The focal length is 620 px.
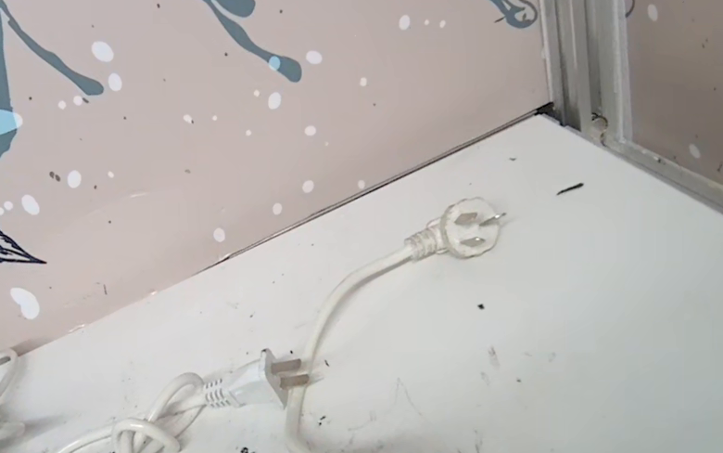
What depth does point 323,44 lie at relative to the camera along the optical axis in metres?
0.469

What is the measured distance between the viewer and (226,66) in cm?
45.1

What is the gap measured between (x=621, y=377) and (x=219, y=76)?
312 millimetres

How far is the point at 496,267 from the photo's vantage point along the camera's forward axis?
1.232ft

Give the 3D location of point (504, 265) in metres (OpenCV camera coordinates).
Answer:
(0.077, 0.023, 0.376)

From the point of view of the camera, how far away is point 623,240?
36.6cm

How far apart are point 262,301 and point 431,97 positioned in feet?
0.676

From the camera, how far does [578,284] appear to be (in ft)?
1.143

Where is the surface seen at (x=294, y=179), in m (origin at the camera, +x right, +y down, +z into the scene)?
(-0.056, -0.033, 0.500)

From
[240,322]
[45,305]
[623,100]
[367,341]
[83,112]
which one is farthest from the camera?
[623,100]

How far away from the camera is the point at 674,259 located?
0.347 m

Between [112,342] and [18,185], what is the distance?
13.2 cm

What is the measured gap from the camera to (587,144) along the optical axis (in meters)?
0.451

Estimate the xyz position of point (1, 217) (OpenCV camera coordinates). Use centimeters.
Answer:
(-27.1, -0.8, 43.2)

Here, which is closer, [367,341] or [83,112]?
[367,341]

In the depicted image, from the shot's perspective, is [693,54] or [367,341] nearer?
[367,341]

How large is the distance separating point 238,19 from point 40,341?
284mm

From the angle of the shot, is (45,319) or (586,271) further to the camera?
(45,319)

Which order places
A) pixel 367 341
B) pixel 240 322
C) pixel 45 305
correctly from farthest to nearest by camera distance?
1. pixel 45 305
2. pixel 240 322
3. pixel 367 341

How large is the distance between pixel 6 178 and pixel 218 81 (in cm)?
16.9

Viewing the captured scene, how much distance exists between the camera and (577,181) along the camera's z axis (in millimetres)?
420

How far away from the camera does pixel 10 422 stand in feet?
1.148

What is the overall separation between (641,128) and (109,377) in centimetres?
41.8
